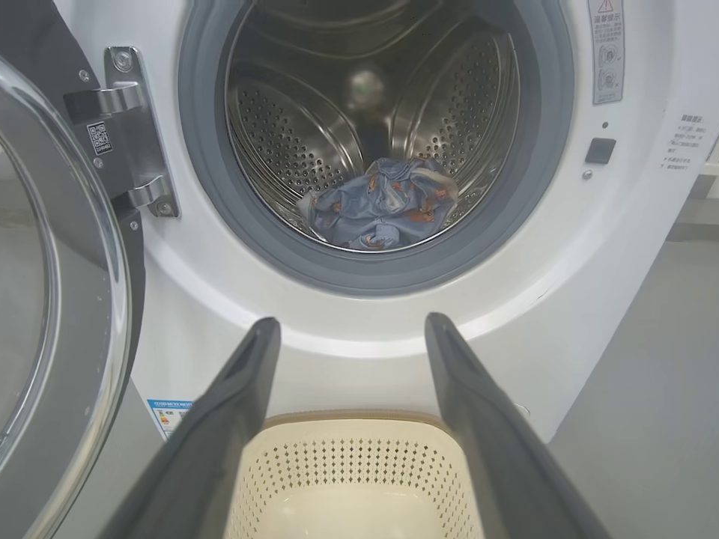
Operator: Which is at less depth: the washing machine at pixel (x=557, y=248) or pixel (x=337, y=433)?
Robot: the washing machine at pixel (x=557, y=248)
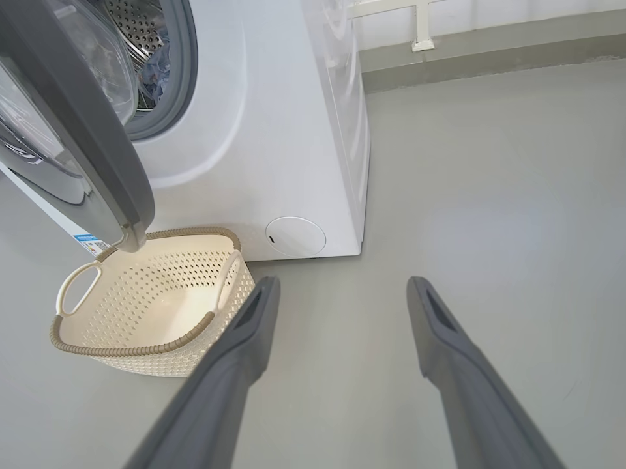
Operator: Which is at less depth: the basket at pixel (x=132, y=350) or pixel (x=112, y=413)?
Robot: the basket at pixel (x=132, y=350)
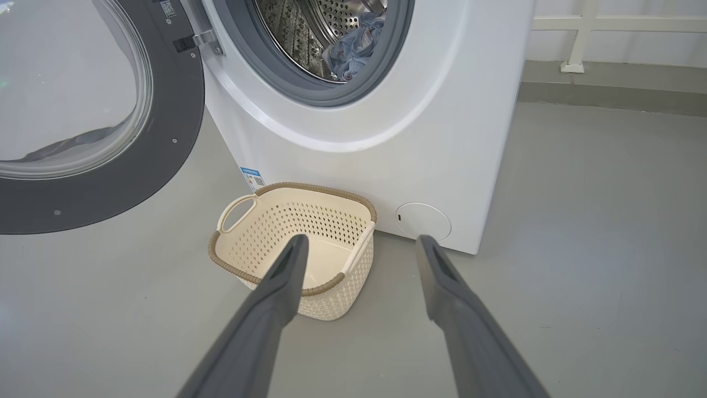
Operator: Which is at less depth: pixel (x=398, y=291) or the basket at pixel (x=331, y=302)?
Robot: the basket at pixel (x=331, y=302)
